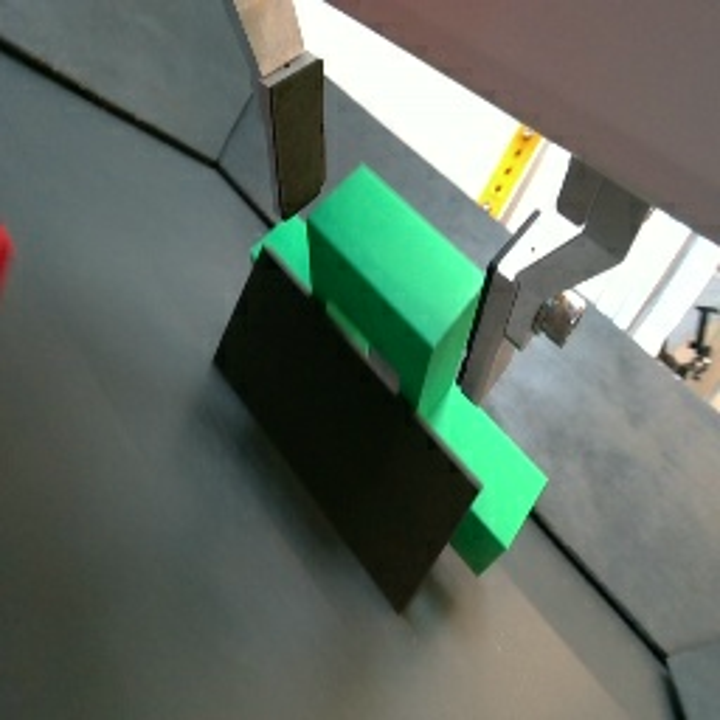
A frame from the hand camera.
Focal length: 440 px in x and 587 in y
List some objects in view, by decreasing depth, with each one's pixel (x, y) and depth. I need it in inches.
yellow perforated strip: [524, 144]; 21.2 in
black rectangular plate: [358, 448]; 6.9 in

